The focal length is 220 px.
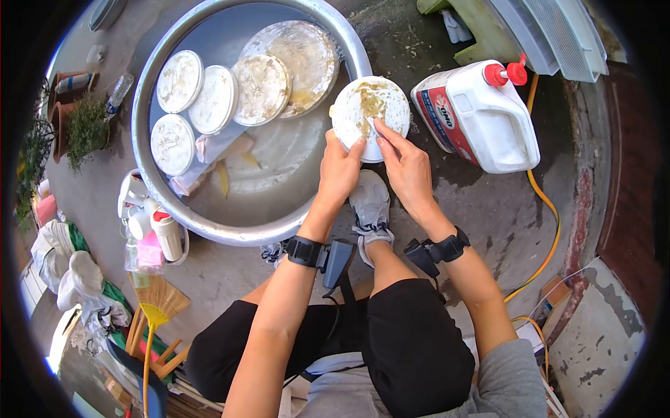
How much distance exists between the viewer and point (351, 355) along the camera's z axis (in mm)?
346

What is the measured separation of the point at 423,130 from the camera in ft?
1.54

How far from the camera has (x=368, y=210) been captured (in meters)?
0.49

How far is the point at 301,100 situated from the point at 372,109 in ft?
0.42

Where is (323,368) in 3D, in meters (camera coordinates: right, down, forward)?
(-0.034, 0.307, 0.349)

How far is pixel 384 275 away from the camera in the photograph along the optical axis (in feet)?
1.15

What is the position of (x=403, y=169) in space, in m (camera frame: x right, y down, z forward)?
(0.088, -0.065, 0.287)

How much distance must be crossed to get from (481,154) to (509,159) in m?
0.05

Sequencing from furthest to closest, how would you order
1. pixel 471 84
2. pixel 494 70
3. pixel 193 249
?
pixel 193 249
pixel 471 84
pixel 494 70

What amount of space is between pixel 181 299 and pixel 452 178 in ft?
3.85

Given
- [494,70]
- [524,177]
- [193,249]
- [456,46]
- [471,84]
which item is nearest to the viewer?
[494,70]

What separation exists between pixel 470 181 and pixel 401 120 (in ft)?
1.10

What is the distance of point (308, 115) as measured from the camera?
42.8 cm

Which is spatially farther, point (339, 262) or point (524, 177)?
point (524, 177)

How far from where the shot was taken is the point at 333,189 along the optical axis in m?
0.30

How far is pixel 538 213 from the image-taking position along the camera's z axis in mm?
577

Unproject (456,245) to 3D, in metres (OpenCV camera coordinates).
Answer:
(0.167, 0.043, 0.275)

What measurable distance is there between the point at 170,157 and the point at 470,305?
0.68m

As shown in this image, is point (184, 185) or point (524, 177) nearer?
point (184, 185)

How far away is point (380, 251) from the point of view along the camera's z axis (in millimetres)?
426

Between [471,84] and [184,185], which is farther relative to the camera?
[184,185]

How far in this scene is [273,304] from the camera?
26.2cm

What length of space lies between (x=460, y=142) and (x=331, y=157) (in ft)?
0.78
